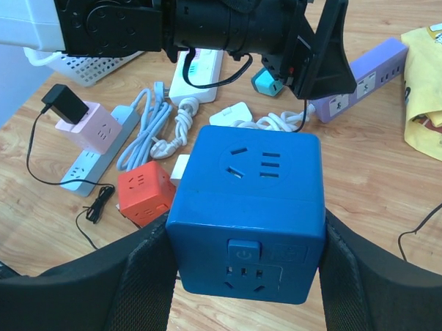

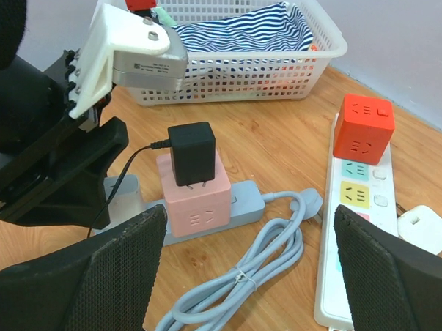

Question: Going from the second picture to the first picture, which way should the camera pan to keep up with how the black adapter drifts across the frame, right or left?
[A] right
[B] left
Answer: B

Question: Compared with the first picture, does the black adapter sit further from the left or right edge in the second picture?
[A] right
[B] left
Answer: B

